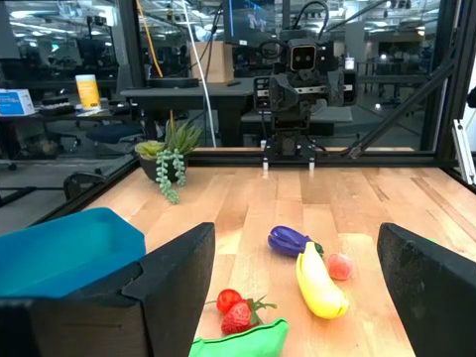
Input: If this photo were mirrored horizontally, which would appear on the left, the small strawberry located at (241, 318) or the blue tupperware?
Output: the small strawberry
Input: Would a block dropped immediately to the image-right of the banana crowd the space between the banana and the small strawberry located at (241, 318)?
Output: no
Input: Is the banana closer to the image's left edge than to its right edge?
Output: no
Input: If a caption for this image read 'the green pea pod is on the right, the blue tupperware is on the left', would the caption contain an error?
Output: no
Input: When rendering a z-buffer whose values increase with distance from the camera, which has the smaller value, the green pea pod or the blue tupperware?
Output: the green pea pod
